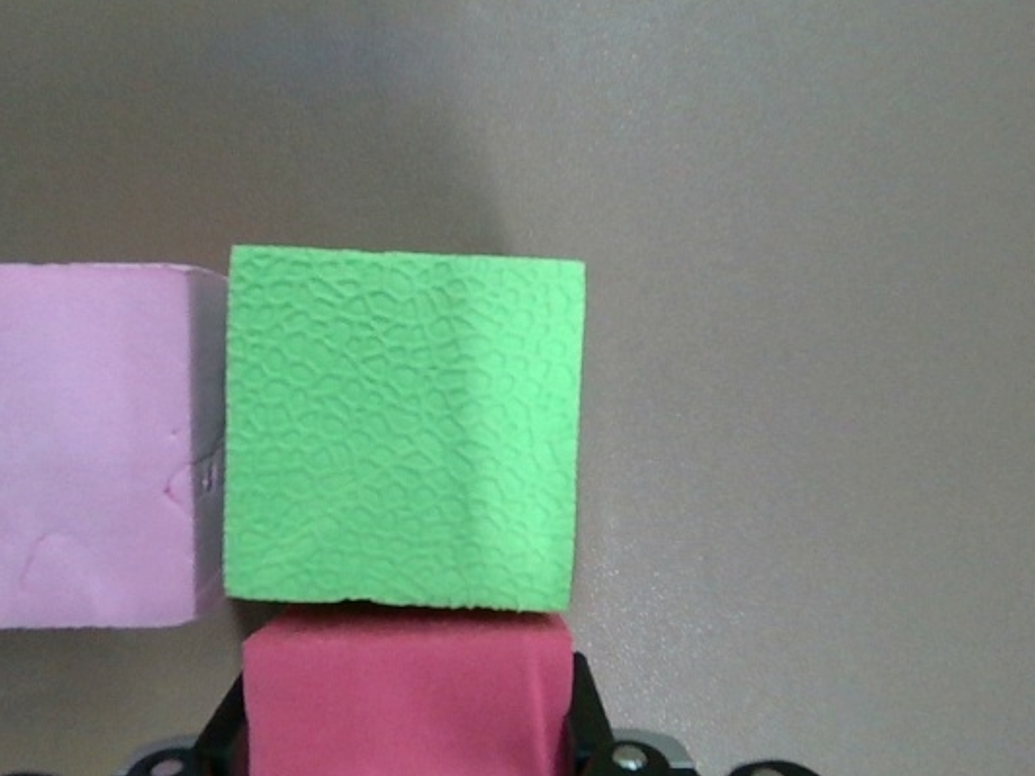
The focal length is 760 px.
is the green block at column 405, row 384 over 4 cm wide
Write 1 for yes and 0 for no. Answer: 1
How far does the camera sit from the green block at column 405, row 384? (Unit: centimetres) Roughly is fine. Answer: Maybe 13 cm.
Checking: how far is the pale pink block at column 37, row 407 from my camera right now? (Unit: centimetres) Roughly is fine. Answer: Close to 13 cm.
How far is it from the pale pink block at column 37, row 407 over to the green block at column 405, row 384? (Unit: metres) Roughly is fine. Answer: 0.06 m or so.
